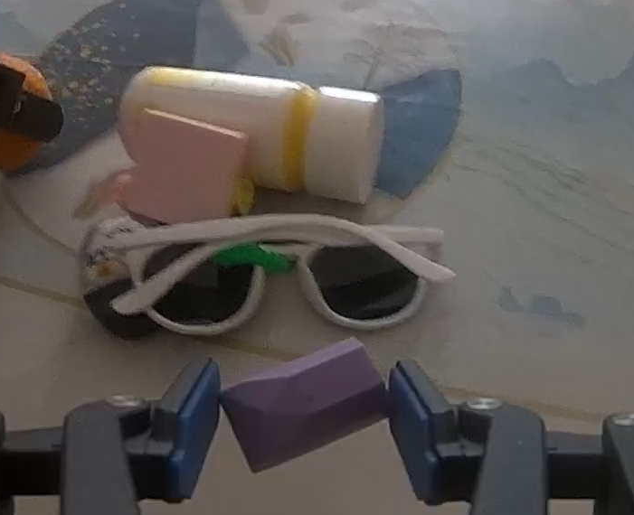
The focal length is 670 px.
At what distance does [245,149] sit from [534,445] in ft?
0.628

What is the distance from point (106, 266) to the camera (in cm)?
25.0

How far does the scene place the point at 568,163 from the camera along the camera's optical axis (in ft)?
0.957

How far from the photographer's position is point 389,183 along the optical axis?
0.289m

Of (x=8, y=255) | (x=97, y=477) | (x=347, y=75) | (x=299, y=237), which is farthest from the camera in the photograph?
(x=347, y=75)

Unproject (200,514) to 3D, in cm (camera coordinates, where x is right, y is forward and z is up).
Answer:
(-3.8, 20.9, -8.5)

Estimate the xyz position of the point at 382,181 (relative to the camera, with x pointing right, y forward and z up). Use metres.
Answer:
(0.028, 0.290, 0.033)

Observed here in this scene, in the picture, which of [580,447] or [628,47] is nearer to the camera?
[580,447]

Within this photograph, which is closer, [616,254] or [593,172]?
[616,254]

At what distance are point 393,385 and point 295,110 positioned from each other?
5.93 inches

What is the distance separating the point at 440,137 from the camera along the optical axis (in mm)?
305

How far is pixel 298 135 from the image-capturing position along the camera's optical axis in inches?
10.02

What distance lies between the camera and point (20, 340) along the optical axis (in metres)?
0.251

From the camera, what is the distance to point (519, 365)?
0.771 ft

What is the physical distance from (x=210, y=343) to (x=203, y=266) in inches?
1.14

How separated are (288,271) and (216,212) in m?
0.037

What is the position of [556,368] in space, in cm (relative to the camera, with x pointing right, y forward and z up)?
(8.7, 23.3, -4.1)

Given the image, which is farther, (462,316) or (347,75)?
(347,75)

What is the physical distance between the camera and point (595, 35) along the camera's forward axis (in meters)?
0.348

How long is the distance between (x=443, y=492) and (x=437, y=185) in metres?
0.201

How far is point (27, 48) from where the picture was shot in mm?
372

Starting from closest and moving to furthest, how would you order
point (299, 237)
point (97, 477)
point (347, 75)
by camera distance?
1. point (97, 477)
2. point (299, 237)
3. point (347, 75)

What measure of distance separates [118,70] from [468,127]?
0.624ft
